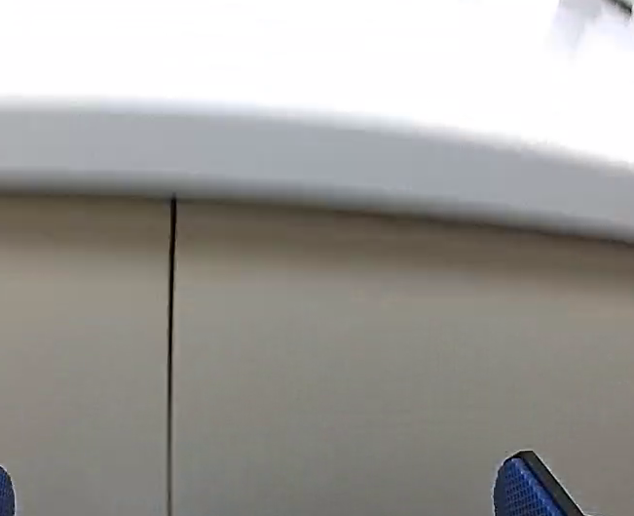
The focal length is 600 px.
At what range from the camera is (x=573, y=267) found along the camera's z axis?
0.30m

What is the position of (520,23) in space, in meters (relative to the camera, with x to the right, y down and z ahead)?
(0.143, -0.162, 0.377)

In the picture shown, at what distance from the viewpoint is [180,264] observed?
10.92 inches

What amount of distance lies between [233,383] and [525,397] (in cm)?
19.7

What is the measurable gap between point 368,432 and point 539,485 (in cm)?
30.4

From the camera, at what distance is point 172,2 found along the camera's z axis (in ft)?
0.91

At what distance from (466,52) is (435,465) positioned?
0.30m

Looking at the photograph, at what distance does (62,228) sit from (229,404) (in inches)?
6.15

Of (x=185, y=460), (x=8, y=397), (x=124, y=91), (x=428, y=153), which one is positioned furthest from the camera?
(x=185, y=460)

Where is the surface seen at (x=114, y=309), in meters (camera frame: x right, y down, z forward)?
(-0.103, 0.026, 0.292)

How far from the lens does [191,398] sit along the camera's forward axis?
13.68 inches

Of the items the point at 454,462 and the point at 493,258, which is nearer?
the point at 493,258

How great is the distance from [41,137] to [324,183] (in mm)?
110

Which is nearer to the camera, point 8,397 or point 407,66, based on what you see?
point 407,66

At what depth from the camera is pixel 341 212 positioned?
0.27 metres

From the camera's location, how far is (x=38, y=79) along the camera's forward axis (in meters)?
0.20

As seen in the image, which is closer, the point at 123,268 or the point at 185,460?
the point at 123,268

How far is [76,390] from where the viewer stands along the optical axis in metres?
0.33

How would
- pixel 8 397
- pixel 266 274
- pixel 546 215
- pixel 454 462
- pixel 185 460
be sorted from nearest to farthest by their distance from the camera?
1. pixel 546 215
2. pixel 266 274
3. pixel 8 397
4. pixel 185 460
5. pixel 454 462

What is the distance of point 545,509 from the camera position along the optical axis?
0.295 ft

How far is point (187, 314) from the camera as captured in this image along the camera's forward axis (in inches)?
11.77

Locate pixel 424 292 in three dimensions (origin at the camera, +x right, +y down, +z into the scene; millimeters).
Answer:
(55, 17, 306)

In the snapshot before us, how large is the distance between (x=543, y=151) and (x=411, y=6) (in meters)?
0.16
